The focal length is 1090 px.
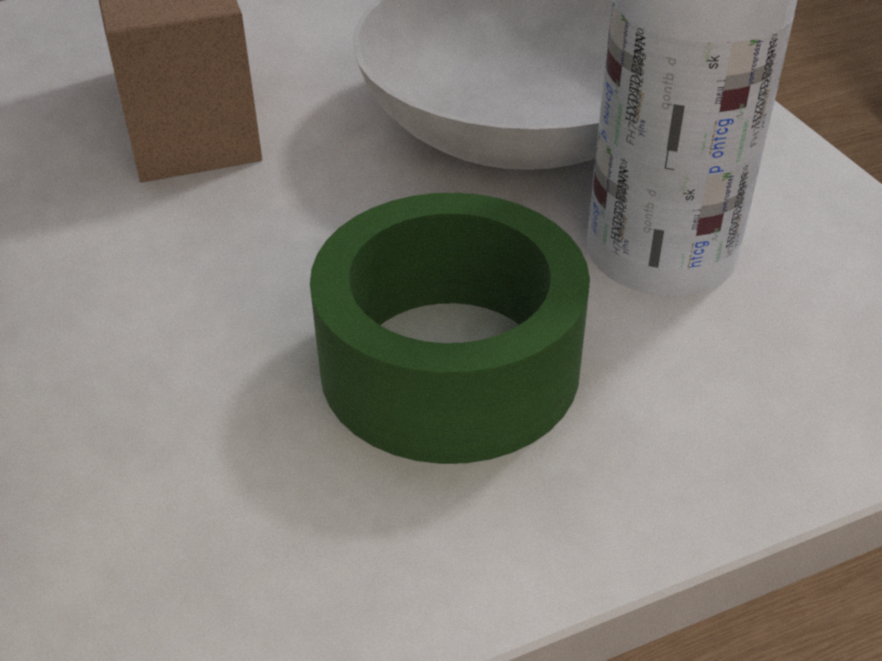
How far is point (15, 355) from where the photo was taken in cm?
45.0

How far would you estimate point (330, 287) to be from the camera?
406mm

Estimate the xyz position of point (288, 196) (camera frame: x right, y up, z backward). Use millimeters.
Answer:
(-74, 65, -531)

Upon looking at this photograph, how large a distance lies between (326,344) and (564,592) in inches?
4.80

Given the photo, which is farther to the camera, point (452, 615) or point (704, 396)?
point (704, 396)

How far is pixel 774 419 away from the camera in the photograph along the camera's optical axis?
1.380 feet

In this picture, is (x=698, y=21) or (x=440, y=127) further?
(x=440, y=127)

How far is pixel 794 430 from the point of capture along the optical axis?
0.42m

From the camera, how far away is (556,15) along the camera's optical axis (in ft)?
2.00

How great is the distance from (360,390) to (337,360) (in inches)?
0.55

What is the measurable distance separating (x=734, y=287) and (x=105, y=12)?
1.014ft

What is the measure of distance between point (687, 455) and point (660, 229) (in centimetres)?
9.9

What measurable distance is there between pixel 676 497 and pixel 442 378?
0.10 m

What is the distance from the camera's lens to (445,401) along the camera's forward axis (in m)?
0.38

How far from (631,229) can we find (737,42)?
0.09 m

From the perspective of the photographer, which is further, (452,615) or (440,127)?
(440,127)

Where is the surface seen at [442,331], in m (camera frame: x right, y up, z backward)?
(0.001, -0.001, -0.459)

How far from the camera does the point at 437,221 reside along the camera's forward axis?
0.44m

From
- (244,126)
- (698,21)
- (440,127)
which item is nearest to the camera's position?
(698,21)

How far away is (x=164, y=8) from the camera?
1.646 feet

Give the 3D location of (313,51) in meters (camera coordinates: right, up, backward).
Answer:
(-0.075, 0.163, -0.637)

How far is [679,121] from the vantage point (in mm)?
417

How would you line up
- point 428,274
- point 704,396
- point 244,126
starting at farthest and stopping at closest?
point 244,126
point 428,274
point 704,396
